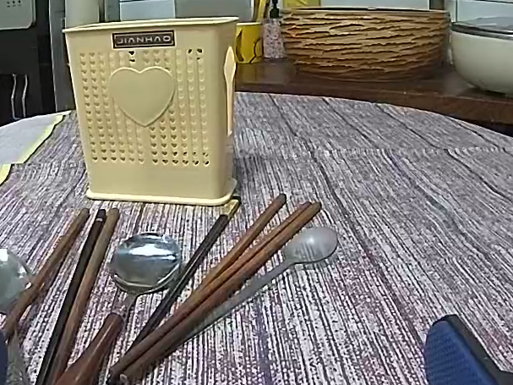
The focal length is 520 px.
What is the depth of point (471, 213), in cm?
39.8
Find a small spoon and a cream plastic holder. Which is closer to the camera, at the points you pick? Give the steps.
Small spoon: at (3, 277), depth ~ 30.3 cm
Cream plastic holder: at (154, 94), depth ~ 41.6 cm
Comparison: 30.3 < 41.6
Closer to the camera: small spoon
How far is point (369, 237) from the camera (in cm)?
37.0
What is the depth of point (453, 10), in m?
1.191
